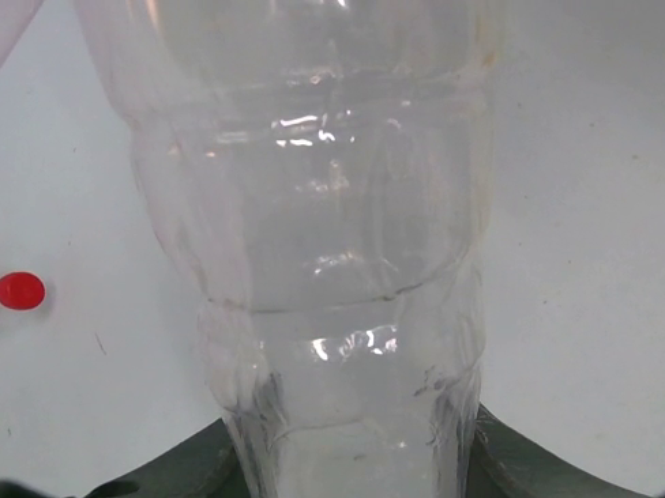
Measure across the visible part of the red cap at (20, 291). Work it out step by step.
Real size ~ 3.1 cm
Opposite edges: (20, 272), (20, 309)
Size in the image = 309 - 272 = 37 px
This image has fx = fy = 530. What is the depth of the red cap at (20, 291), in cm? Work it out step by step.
Distance = focal length * real size / size in the image = 530 * 3.1 / 37 = 44.4 cm
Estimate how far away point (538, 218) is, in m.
0.271
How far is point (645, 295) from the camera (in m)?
0.243
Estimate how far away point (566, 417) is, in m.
0.251
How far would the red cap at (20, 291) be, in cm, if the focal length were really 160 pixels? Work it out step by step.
Distance = focal length * real size / size in the image = 160 * 3.1 / 37 = 13.4 cm
